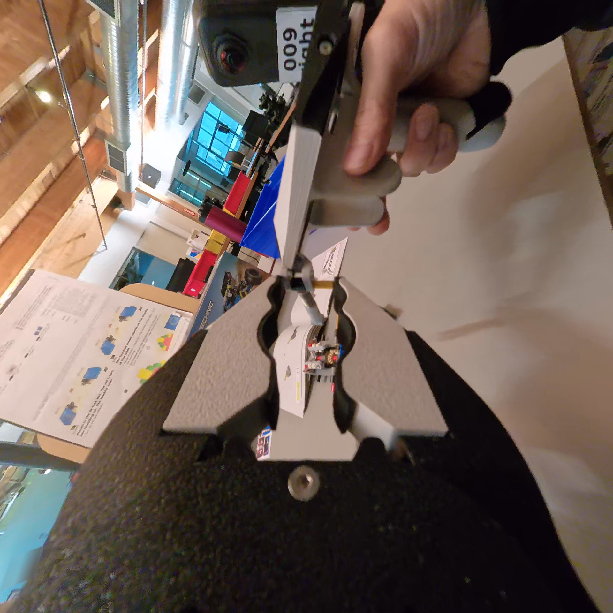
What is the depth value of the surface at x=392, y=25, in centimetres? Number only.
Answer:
12.1
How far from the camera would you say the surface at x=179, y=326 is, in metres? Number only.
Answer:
0.539
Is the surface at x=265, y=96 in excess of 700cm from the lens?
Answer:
No.
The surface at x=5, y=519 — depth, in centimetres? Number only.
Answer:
411.2
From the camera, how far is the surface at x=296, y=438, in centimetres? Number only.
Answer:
30.8
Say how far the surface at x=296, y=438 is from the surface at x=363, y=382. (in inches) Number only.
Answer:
10.7
